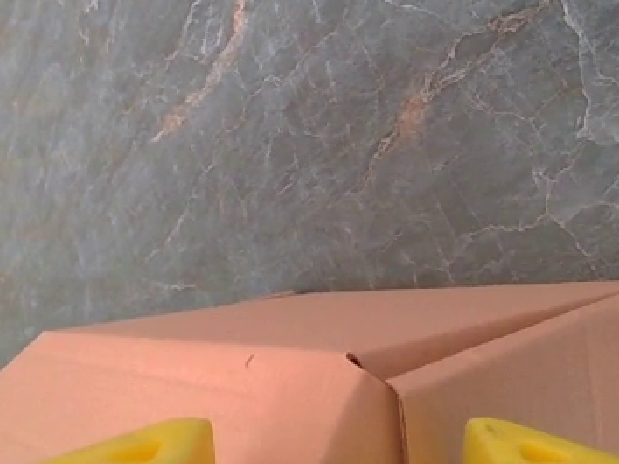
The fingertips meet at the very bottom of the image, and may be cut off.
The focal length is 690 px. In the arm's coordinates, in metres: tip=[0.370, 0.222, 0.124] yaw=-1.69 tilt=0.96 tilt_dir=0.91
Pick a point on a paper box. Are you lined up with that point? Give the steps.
Paper box: pixel (338, 398)
Going straight down, the gripper lands at: (342, 449)
Gap right in the image ≈ -0.002 m
Gap up in the image ≈ 0.007 m
Image right, in the arm's axes = (cos(yaw), sin(yaw)) = (cos(-1.69), sin(-1.69)) = (-0.119, -0.993)
Image up, in the arm's axes = (-sin(yaw), cos(yaw)) = (0.993, -0.119)
Move = gap right × image right + gap up × image up = -0.002 × (-0.119, -0.993) + 0.007 × (0.993, -0.119) = (0.007, 0.001) m
Goal = tip + move = (0.370, 0.222) + (0.007, 0.001) = (0.377, 0.223) m
Length of the move = √(0.007² + 0.001²) = 0.007 m
Lined up (within 0.02 m)? 0.007 < 0.02, so yes
